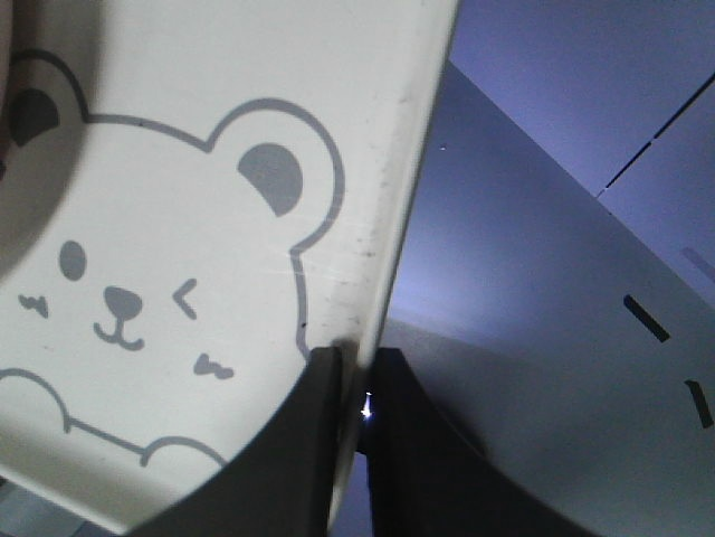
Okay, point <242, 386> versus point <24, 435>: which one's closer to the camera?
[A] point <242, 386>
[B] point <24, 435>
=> [A]
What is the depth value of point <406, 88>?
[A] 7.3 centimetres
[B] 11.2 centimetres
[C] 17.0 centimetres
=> [B]
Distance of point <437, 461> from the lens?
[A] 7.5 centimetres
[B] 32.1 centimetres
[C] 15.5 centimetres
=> [A]
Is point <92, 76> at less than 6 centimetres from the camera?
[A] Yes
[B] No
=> [B]
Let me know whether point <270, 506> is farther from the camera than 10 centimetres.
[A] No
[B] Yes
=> [A]
